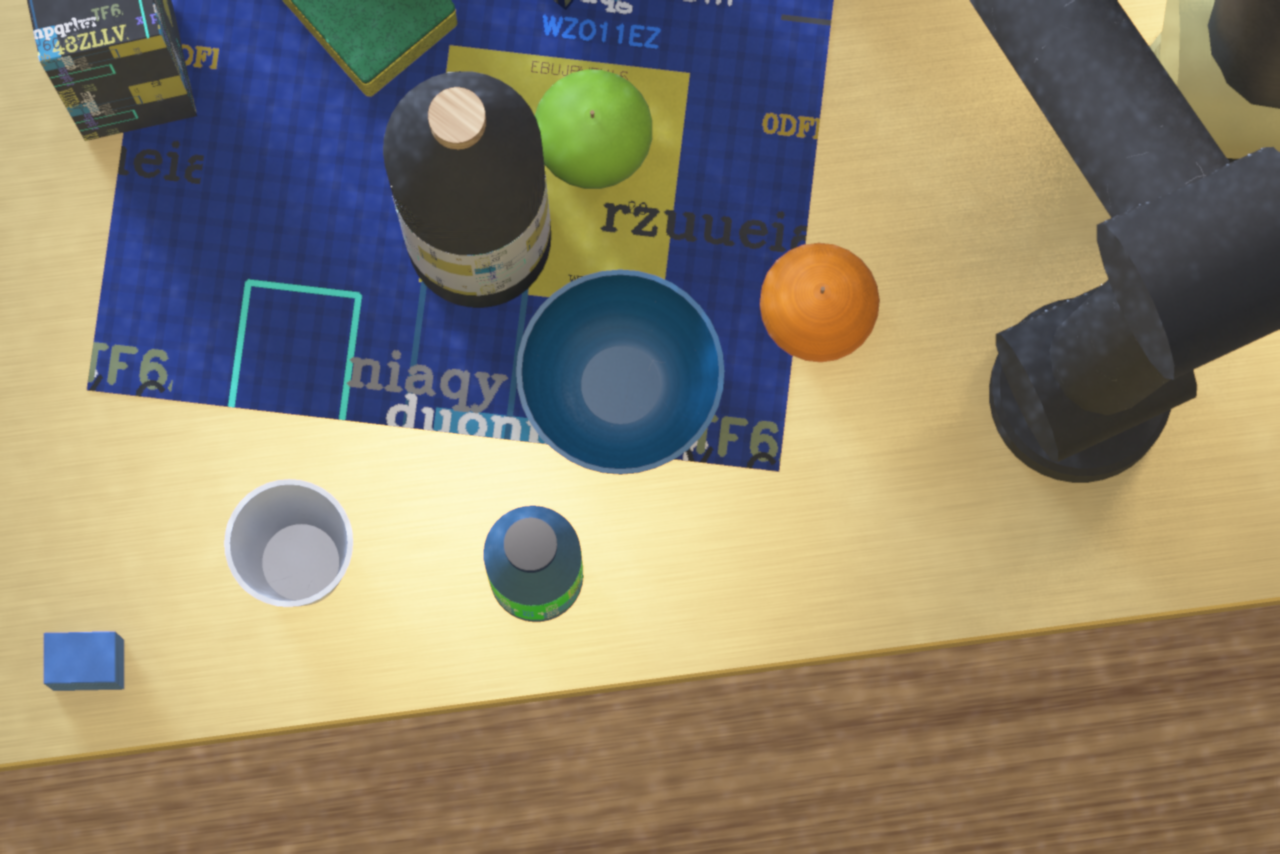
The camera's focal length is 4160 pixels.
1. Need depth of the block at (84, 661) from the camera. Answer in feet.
8.0
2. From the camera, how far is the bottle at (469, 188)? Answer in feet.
7.4
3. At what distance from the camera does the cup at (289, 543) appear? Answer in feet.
8.2
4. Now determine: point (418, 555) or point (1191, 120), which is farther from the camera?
point (418, 555)
